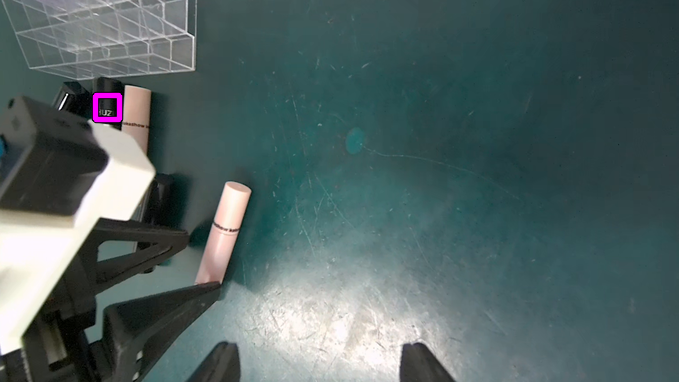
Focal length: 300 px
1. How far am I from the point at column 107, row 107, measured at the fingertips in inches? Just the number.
10.2
